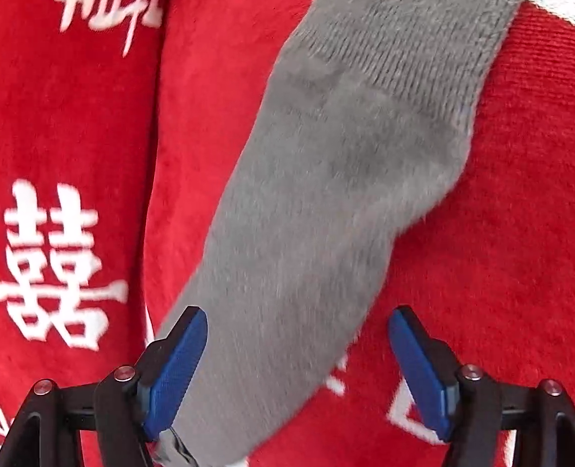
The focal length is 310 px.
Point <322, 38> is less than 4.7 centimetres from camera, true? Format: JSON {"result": false}
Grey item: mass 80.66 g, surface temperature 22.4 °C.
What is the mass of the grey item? The grey item has a mass of 80.66 g.
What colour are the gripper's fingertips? Blue
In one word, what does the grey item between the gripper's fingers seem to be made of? Fabric
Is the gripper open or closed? Open
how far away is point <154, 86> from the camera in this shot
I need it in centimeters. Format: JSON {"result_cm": 29.8}
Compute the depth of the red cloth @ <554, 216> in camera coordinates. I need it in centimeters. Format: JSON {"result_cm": 7.0}
